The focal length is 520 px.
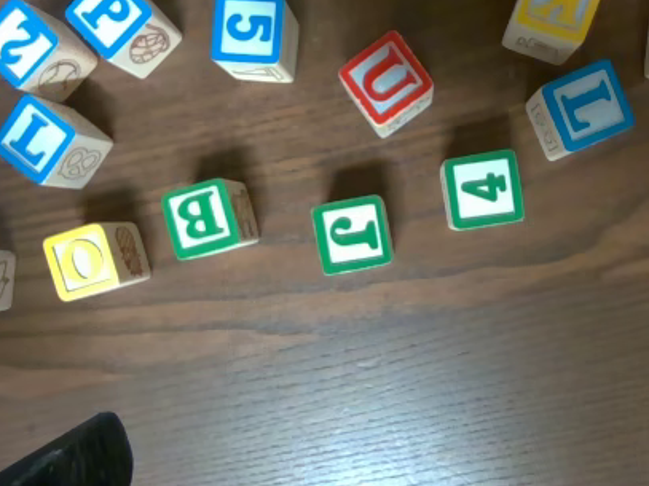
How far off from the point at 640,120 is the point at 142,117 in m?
0.238

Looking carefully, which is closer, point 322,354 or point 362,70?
point 362,70

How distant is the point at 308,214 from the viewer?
254 mm

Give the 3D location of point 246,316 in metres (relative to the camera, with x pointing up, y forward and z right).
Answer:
(-0.037, 0.261, -0.038)

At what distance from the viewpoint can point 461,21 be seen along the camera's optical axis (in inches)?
9.41

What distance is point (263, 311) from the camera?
260mm

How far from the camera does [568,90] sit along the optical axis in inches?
8.00

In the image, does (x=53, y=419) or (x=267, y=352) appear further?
(x=53, y=419)

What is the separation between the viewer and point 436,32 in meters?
0.241

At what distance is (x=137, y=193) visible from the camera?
268 mm

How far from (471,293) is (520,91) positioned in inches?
3.86

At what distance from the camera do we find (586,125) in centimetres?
20.2

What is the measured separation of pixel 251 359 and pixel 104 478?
6.78 inches

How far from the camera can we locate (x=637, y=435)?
231mm

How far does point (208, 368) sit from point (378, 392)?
8.7 cm

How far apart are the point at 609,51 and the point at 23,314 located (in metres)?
0.318

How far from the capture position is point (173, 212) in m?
0.234

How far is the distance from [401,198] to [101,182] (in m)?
0.150

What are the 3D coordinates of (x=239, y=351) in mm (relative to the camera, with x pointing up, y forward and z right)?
(-54, 263, -41)

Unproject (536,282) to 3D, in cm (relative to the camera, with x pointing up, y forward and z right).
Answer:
(-1.9, 23.7, 10.1)

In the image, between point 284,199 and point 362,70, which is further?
point 284,199

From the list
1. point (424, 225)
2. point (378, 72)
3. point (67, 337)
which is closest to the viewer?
point (378, 72)

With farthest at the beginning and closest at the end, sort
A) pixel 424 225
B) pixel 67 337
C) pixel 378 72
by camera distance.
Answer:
pixel 67 337 > pixel 424 225 > pixel 378 72
